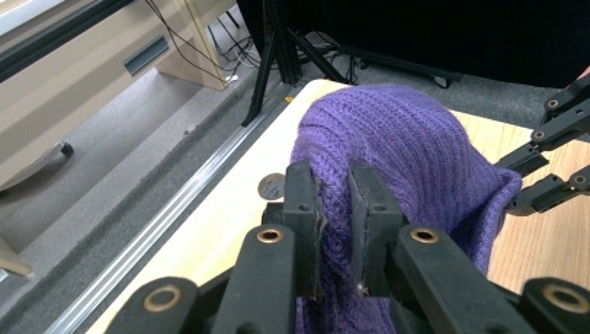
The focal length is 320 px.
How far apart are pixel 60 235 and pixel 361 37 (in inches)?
61.63

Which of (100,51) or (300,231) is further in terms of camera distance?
(100,51)

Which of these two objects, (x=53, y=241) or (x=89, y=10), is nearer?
(x=89, y=10)

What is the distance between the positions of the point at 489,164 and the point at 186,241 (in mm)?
382

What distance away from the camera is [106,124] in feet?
5.530

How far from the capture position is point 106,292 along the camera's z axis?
42.76 inches

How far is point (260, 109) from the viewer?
59.14 inches

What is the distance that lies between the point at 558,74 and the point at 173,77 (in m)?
1.811

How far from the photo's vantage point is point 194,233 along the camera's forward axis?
449 millimetres

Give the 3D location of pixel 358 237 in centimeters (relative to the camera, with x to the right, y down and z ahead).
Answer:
(1.7, 1.9, 8.6)

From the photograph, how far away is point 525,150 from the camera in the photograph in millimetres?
215

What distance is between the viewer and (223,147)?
4.643ft

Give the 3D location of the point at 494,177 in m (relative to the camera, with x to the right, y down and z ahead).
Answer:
(0.128, 0.007, 0.200)

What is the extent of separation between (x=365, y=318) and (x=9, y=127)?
51.95 inches

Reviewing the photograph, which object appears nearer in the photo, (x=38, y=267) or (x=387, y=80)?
(x=38, y=267)

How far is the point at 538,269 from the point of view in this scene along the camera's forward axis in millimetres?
333

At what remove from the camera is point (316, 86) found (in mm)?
601
